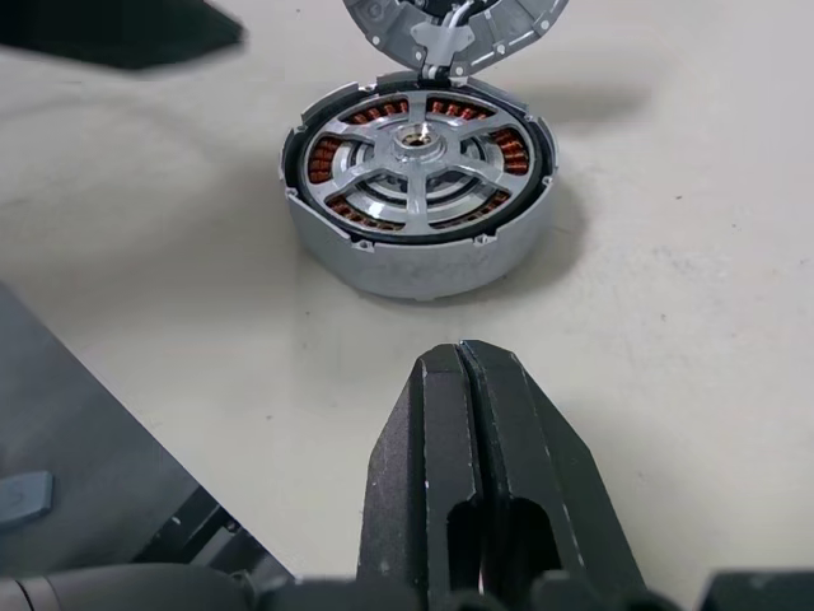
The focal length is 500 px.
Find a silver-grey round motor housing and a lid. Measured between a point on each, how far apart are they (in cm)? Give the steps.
Silver-grey round motor housing: at (420, 181), depth ≈ 16.8 cm
Lid: at (430, 37), depth ≈ 18.8 cm
Difference in the image plane ≈ 6.0 cm
Depth difference = 18.8 − 16.8 = 2.0 cm
Distance = √(difference in the image plane² + depth difference²) = √(6.0² + 2.0²) = 6.3 cm
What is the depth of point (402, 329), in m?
0.160
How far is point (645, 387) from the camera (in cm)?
14.5
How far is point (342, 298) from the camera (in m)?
0.168
